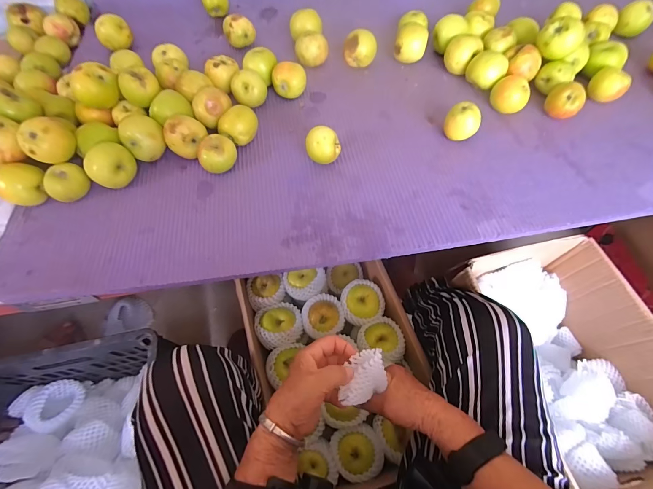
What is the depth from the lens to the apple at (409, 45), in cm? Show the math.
Edges: (411, 22), (411, 63)
Physical span across the line of sight ≈ 7.9 cm
Span in the image = 63 - 22 = 41 px
Focal length ≈ 310 px
Depth = focal length · physical span / span in the image = 310 · 7.9 / 41 = 59.7 cm
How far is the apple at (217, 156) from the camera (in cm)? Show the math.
Edges: (196, 153), (237, 153)
Physical span across the line of sight ≈ 6.3 cm
Span in the image = 237 - 196 = 41 px
Depth = focal length · physical span / span in the image = 310 · 6.3 / 41 = 47.6 cm
